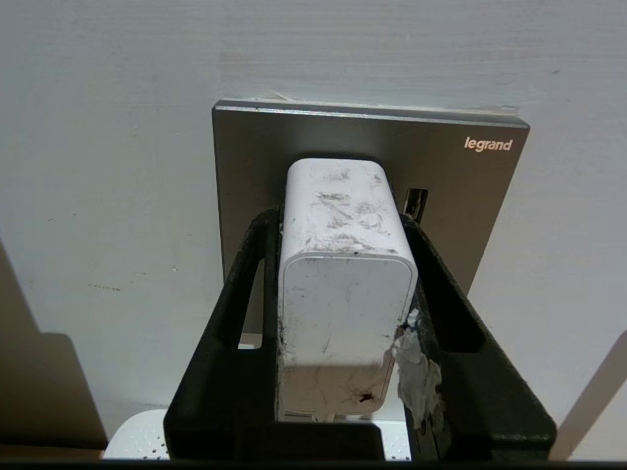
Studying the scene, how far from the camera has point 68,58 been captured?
0.11 m

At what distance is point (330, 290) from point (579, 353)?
137 millimetres

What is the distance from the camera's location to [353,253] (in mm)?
91

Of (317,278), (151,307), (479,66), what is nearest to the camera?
(317,278)

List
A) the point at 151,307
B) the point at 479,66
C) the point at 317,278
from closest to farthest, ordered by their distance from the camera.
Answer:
the point at 317,278 → the point at 479,66 → the point at 151,307

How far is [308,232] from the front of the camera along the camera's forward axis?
9.5cm

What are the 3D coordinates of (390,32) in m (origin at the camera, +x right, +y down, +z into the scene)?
(0.020, -0.052, 0.110)

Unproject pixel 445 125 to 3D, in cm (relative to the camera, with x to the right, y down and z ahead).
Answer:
(3.5, -2.9, 11.5)

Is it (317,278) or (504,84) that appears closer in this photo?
(317,278)

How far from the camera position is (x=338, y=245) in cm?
9.2

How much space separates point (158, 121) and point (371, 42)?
6.4 cm

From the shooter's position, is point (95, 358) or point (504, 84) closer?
point (504, 84)

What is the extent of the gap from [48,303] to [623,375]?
24.0cm

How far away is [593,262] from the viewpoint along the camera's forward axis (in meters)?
0.15

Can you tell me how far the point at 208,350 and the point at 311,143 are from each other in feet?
0.21

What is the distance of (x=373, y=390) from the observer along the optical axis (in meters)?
0.11

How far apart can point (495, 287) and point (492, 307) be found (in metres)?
0.01

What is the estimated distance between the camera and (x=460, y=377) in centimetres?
7.6

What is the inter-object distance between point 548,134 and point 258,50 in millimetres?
85

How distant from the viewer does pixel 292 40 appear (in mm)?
111

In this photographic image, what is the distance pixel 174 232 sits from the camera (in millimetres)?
145

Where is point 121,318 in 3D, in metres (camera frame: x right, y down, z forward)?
(-0.078, 0.034, 0.170)

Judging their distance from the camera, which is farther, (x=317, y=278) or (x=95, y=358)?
(x=95, y=358)
